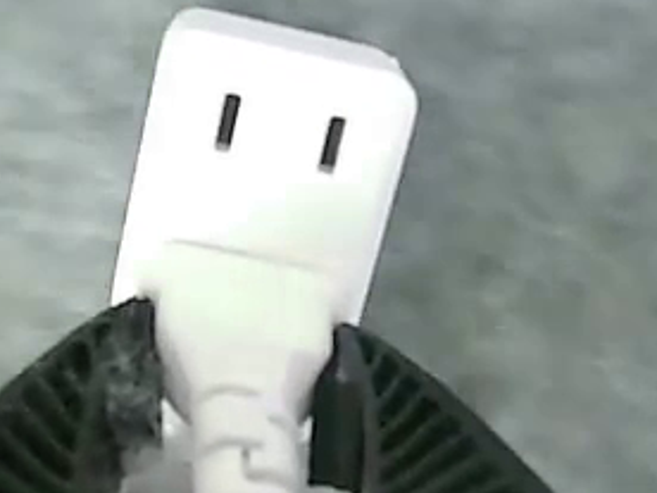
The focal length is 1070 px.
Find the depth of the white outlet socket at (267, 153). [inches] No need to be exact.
About 5 inches
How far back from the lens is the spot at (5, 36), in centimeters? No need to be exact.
About 13 centimeters
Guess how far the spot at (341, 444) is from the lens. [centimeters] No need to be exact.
About 12 centimeters
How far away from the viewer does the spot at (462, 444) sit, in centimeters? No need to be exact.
About 11 centimeters
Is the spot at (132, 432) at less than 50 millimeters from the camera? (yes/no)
No
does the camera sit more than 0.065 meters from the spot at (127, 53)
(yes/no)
Yes
